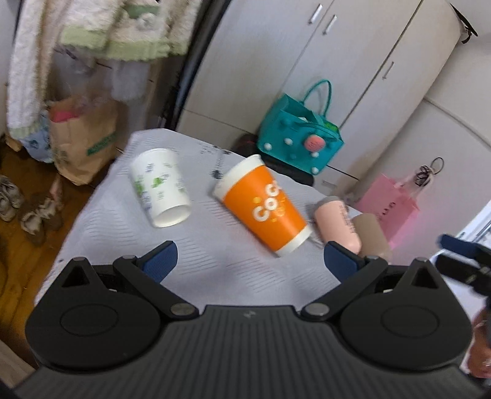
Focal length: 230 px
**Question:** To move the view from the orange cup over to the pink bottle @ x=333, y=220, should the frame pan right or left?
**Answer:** right

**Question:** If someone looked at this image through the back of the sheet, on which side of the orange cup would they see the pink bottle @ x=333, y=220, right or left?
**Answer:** left

